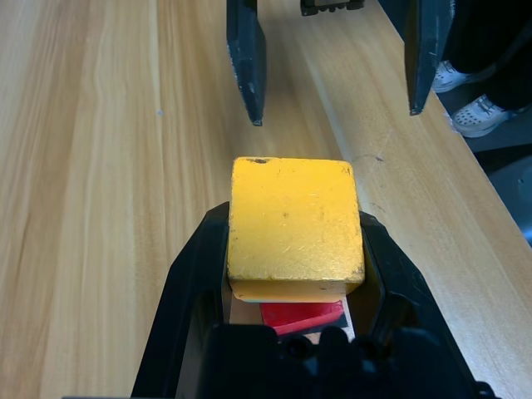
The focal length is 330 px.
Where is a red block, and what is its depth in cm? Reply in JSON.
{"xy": [287, 317], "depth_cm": 15.0}
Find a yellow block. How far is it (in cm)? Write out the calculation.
Location: (294, 251)
Edge pixels: (229, 229), (360, 229)
Size in the image = 360 - 229 = 131 px
Physical size ~ 3.7 cm
Distance from the camera = focal length * physical size / size in the image = 330 * 3.7 / 131 = 9.3 cm
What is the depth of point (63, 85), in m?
0.31
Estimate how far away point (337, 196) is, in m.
0.10
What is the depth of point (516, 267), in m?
0.19
